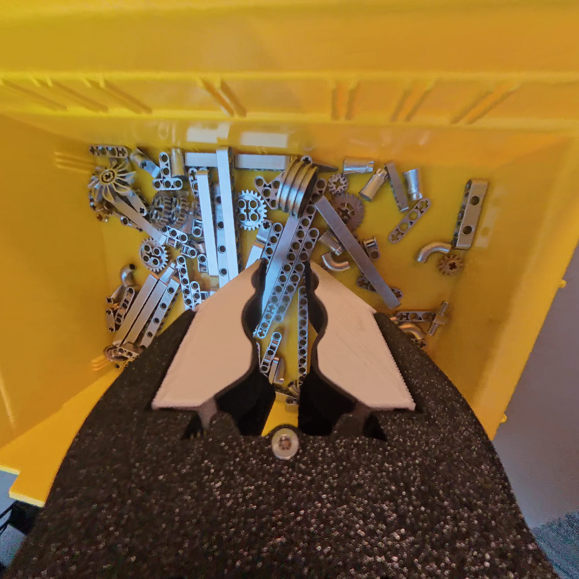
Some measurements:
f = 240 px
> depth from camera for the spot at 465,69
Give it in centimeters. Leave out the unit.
6.9
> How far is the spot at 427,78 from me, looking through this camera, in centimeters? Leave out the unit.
7.4
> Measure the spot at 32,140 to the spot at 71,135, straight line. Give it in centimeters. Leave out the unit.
2.0
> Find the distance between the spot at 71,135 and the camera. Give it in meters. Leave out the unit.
0.156
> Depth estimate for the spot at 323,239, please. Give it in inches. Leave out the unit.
6.1
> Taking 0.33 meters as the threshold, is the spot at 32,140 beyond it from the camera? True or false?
False
